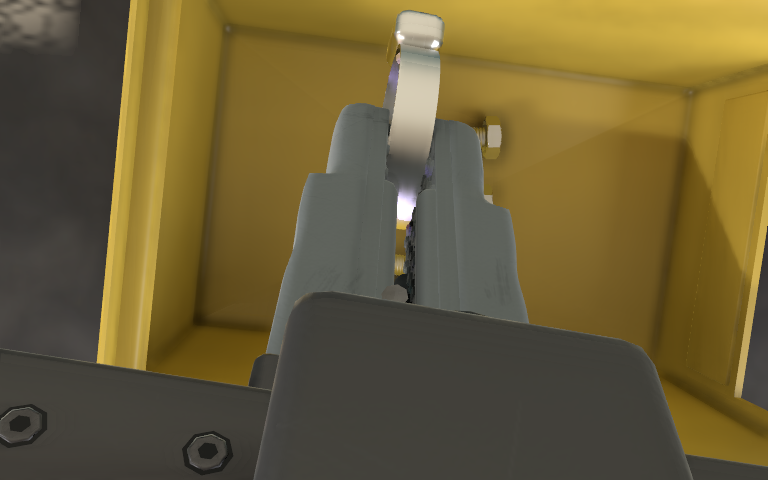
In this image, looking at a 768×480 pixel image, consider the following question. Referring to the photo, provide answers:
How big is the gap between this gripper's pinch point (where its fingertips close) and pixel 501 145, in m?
0.179

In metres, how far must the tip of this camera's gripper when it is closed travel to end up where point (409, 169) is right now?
0.015

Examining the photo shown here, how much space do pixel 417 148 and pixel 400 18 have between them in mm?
36

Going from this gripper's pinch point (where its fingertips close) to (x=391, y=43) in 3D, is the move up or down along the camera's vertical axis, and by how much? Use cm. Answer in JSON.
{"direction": "up", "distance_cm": 2.9}

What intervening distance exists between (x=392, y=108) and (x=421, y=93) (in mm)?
38

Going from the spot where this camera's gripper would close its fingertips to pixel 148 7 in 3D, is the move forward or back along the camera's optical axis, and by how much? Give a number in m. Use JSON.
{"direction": "forward", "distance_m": 0.043}

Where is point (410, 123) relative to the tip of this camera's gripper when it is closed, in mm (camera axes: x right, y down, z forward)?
(2, -7, -16)

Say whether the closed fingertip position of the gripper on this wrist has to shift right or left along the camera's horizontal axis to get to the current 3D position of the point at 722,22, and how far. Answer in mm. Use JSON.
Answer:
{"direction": "right", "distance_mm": 110}

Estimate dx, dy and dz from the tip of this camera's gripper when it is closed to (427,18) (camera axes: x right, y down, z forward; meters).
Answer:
(0.007, -0.034, 0.001)

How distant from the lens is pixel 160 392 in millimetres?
71

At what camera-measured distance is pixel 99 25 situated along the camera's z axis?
0.311 metres

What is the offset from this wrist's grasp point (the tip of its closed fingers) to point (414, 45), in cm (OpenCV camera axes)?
(0.4, -2.8, 0.2)

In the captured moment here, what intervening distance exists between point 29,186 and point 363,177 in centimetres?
24.6

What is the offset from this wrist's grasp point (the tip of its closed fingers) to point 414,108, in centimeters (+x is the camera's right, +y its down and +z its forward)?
(0.3, -1.0, -1.6)

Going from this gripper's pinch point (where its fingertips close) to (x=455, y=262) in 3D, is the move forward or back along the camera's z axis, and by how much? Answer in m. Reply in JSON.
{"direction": "back", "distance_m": 0.045}

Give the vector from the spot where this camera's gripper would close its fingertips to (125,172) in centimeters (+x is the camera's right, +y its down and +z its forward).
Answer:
(-7.7, -0.2, 3.9)

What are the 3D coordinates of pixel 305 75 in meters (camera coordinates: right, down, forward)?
(-0.036, -0.075, 0.316)

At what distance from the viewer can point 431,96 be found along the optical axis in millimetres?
142

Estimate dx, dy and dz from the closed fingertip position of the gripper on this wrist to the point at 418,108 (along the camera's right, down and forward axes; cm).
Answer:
(0.4, -1.0, -1.6)

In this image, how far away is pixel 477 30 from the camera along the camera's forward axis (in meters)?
0.275
